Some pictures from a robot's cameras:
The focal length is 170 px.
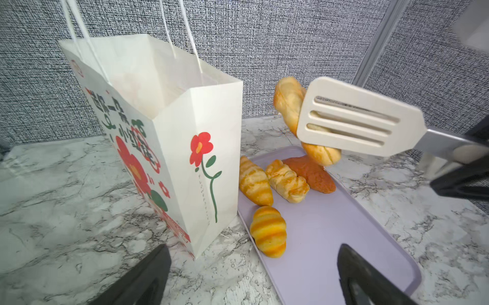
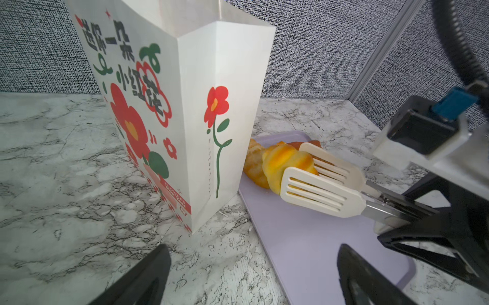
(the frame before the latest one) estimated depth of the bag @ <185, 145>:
17.0 centimetres
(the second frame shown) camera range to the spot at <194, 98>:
12.7 centimetres
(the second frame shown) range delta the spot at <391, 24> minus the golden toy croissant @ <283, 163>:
42.0 centimetres
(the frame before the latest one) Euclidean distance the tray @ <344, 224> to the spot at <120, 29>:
65.9 centimetres
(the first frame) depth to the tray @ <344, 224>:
37.6 centimetres
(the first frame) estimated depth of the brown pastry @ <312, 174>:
41.6 centimetres
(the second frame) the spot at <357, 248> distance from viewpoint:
32.6 centimetres
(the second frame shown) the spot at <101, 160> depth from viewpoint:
32.5 centimetres
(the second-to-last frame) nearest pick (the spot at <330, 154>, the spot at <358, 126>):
the spot at <358, 126>
